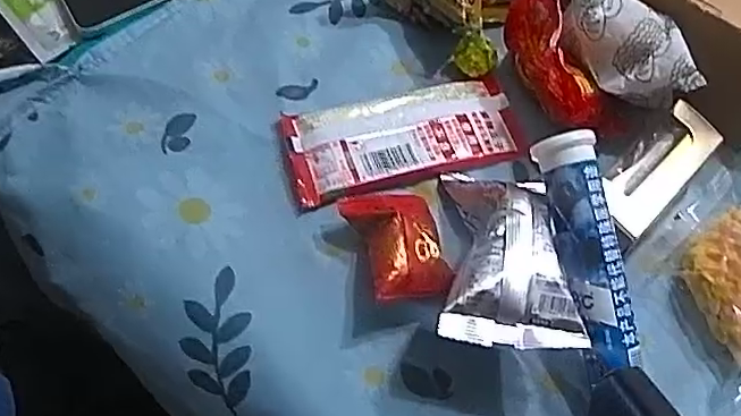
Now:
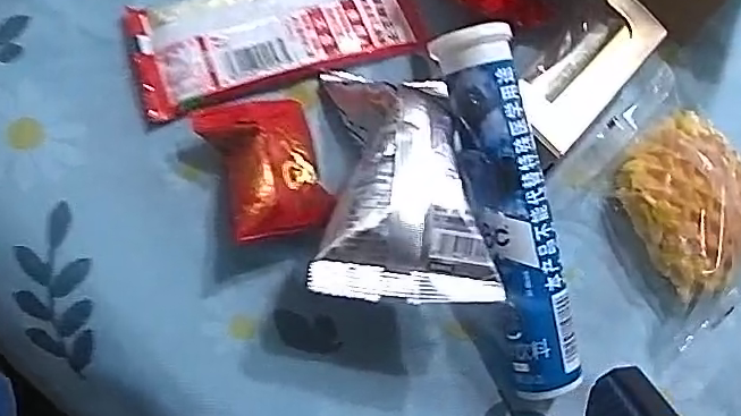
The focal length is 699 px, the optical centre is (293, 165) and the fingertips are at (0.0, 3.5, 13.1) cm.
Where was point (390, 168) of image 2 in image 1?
[501, 244]
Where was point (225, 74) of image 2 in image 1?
[364, 171]
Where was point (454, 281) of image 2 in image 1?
[551, 333]
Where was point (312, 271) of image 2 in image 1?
[440, 321]
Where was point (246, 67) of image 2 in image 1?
[381, 166]
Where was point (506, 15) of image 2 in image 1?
[591, 125]
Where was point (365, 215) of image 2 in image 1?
[483, 279]
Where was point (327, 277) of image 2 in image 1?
[452, 325]
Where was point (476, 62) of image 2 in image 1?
[568, 162]
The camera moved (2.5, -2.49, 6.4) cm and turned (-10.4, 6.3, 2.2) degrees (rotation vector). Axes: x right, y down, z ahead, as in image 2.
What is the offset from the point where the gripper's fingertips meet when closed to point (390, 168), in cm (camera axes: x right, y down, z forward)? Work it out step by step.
In image 1: (501, 244)
Lens distortion: small
With the camera's turn undone = (501, 244) rotated by (10.4, -6.3, -2.2) degrees = (419, 110)
Parallax in y = 110 - 168 = -58 px
Pixels from centre = 110 - 165 = -55 px
Depth = (focal length * move down - pixels from centre * move ahead) / parallax = (699 * (-2.49) - (-55) * 6.4) / (-58) = (-1740.51 - (-352)) / (-58) = -1388.51 / (-58) = 23.9 cm
Right of the camera = (x - centre x) * depth / focal length = (390 - 293) * 23.9 / 699 = 3.3 cm
Down from the camera = (y - centre y) * depth / focal length = (168 - 165) * 23.9 / 699 = 0.1 cm
From the fingertips = (right, down, depth) - fingertips = (3.3, 0.1, 23.9) - (0.0, 3.5, 13.1) = (3.3, -3.4, 10.8) cm
Between the fingers? no
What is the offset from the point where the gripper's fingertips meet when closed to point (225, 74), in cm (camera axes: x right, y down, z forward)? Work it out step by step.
In image 1: (364, 171)
Lens distortion: small
With the camera's turn undone = (364, 171) rotated by (10.4, -6.3, -2.2) degrees = (285, 42)
Parallax in x = 285 - 225 = 60 px
Pixels from centre = 285 - 293 = -8 px
Depth = (focal length * move right - pixels from centre * move ahead) / parallax = (699 * 2.5 - (-8) * 6.4) / 60 = (1747.5 - (-51.2)) / 60 = 1798.7 / 60 = 30.0 cm
Right of the camera = (x - centre x) * depth / focal length = (225 - 293) * 30.0 / 699 = -2.9 cm
Down from the camera = (y - centre y) * depth / focal length = (74 - 165) * 30.0 / 699 = -3.9 cm
From the fingertips = (right, down, depth) - fingertips = (-2.9, -3.9, 30.0) - (0.0, 3.5, 13.1) = (-2.9, -7.4, 16.9) cm
Between the fingers? no
